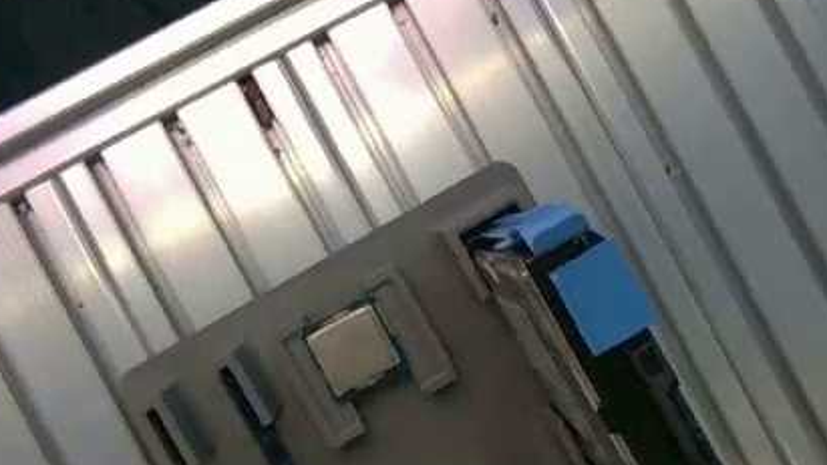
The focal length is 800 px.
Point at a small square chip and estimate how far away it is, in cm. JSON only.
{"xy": [351, 353], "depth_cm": 35.1}
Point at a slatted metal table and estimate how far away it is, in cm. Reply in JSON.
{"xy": [823, 15], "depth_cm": 38.5}
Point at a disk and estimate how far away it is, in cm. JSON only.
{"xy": [602, 317], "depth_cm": 21.7}
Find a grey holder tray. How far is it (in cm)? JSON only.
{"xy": [433, 250], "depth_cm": 36.6}
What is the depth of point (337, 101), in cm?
37.6
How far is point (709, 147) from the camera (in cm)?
38.1
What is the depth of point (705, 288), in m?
0.379
